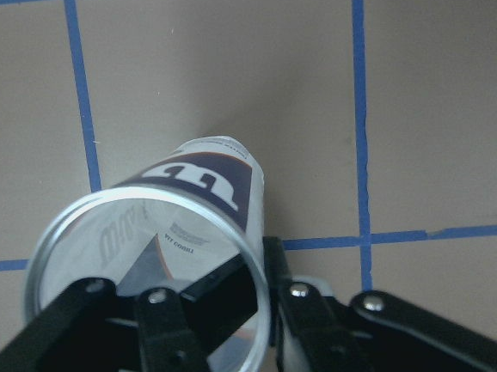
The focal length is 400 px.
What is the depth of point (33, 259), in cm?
15.3
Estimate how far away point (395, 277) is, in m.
0.373
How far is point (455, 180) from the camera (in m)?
0.358
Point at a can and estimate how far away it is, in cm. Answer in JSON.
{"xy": [156, 230], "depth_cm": 19.0}
